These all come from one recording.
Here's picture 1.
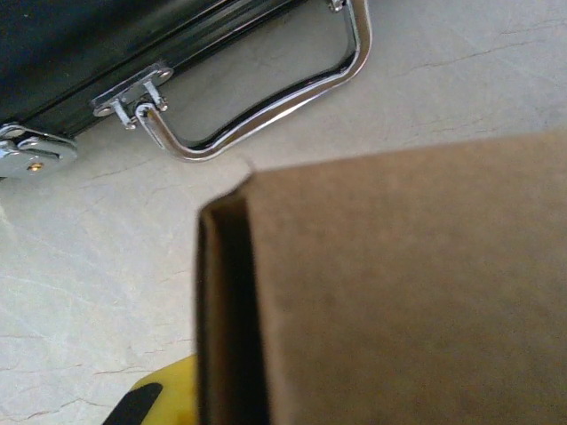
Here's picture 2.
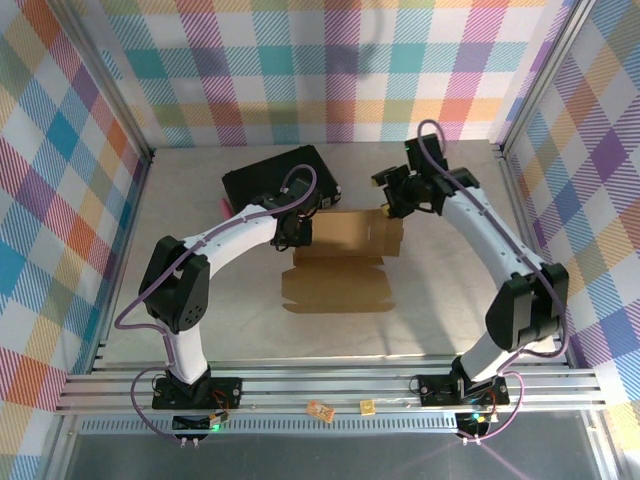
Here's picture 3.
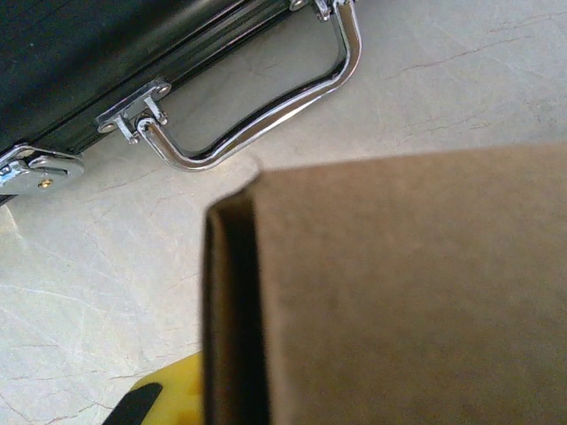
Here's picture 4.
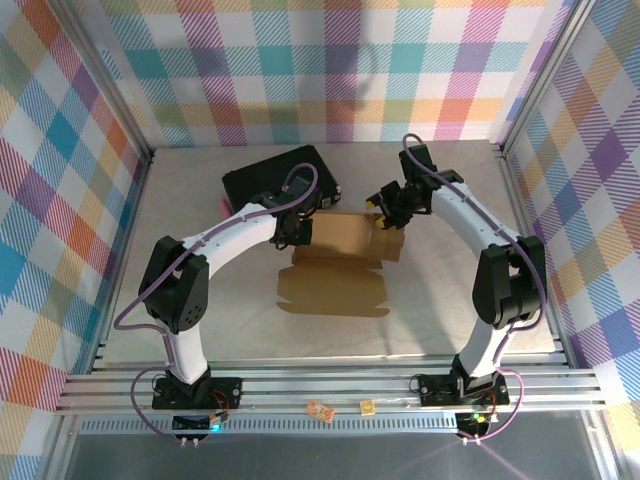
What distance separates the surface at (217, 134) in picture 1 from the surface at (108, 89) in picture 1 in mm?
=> 47 mm
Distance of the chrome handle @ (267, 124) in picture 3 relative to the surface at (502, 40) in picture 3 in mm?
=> 122 mm
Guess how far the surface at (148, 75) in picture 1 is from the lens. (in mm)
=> 131 mm
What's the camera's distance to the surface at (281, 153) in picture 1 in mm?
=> 167 mm
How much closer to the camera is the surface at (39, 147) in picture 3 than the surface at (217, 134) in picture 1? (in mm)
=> 28 mm
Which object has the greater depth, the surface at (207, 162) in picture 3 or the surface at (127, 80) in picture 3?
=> the surface at (207, 162) in picture 3
